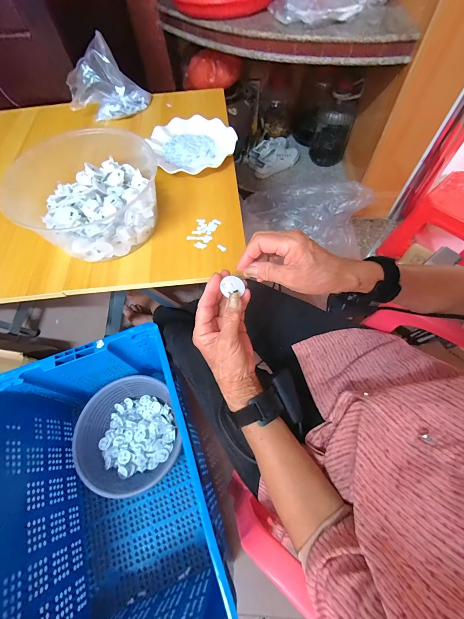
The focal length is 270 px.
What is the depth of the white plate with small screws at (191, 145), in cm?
57.0
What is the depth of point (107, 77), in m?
0.58
